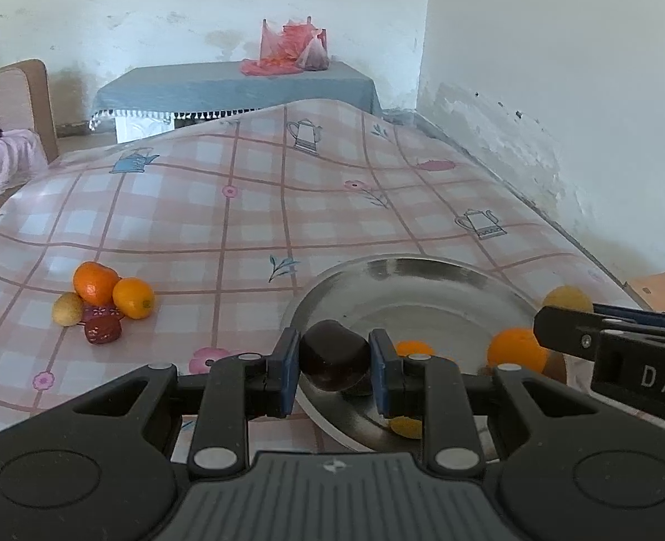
How far away does the dark fruit at [334, 355] sit from the point where this was shot in inches?
About 5.2in.
How far away does pixel [553, 212] sit from the point where this was shot in inches?
About 54.3in.
Report the depth value at the plate at [417, 276]. (in inches)
About 14.0in.
the depth at the cloth at [195, 209] in inches?
About 17.3in.
How far apart, point to point, are the cloth at [195, 209] and the plate at [417, 276] in inches?
About 9.9in.
